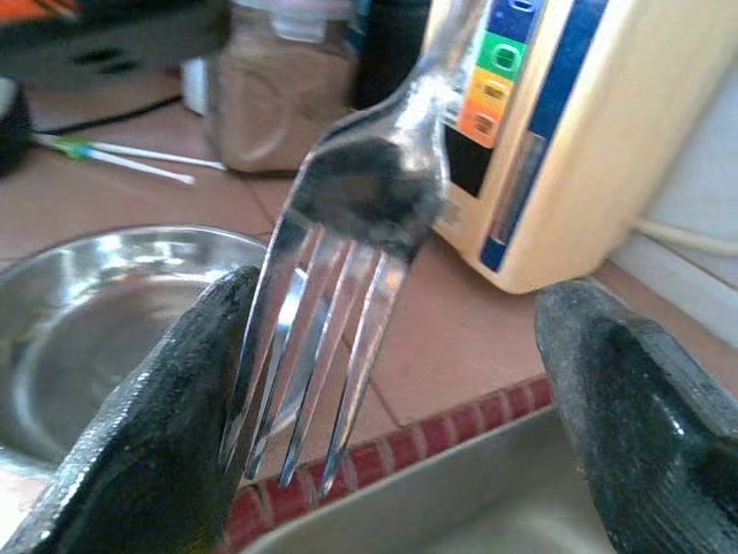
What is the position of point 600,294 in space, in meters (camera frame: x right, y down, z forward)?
(0.044, 0.005, 0.085)

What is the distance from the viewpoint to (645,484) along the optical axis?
0.213 ft

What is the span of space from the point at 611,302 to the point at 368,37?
35.5 centimetres

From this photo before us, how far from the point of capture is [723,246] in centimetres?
32.4

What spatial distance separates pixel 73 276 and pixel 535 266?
271 mm

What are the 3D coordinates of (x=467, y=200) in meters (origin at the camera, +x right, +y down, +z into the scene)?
(0.067, -0.046, 0.304)

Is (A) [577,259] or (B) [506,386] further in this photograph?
(A) [577,259]

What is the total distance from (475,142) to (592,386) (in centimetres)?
23.5

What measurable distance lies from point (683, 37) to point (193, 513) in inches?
11.33

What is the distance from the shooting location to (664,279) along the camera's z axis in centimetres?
36.5

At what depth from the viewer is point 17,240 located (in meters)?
0.29

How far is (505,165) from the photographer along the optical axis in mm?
272

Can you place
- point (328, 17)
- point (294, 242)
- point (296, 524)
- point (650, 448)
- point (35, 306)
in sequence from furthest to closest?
1. point (328, 17)
2. point (35, 306)
3. point (296, 524)
4. point (294, 242)
5. point (650, 448)

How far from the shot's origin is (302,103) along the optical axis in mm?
377

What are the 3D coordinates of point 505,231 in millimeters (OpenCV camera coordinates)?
(86, -24, 284)

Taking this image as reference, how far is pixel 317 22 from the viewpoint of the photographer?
34.8cm

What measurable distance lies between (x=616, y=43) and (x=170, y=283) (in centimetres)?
26.7

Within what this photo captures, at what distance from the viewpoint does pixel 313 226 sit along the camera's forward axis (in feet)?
0.28

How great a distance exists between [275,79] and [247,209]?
105 millimetres

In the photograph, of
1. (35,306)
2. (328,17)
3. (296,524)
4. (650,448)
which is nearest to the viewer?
(650,448)

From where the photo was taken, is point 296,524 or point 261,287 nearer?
point 261,287

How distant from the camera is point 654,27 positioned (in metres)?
0.21

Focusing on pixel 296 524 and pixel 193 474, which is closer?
pixel 193 474
